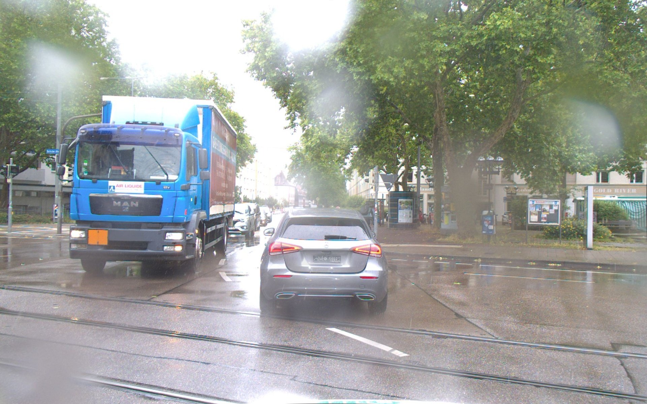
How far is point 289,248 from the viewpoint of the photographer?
6.93 meters

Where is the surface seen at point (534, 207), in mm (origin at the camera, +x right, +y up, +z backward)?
(9117, -394, -24112)

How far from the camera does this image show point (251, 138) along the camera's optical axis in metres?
71.0

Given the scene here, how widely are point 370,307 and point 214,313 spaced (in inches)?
83.8

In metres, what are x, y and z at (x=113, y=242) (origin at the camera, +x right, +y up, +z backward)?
(-4.23, -0.83, -10.69)

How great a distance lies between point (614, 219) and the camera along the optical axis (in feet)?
124

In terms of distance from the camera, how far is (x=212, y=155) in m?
13.1

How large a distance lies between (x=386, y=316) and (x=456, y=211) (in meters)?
21.6

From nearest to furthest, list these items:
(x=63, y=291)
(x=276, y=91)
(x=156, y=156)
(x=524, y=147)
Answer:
(x=63, y=291), (x=156, y=156), (x=276, y=91), (x=524, y=147)

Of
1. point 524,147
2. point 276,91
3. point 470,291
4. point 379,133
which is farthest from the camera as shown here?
point 379,133

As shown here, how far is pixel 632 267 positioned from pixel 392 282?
43.5 ft

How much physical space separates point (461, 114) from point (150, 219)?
26.0m

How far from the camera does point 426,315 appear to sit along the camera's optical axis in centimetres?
695

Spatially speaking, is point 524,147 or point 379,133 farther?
point 379,133

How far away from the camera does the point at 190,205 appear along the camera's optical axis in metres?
11.2

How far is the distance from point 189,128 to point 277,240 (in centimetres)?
619

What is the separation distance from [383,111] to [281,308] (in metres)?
35.2

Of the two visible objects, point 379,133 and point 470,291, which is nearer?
point 470,291

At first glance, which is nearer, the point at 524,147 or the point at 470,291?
the point at 470,291

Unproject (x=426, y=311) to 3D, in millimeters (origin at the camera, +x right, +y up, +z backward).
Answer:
(1400, -1553, -7838)

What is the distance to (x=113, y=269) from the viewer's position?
10.4m

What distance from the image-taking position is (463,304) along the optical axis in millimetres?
8575

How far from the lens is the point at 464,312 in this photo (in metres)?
7.96
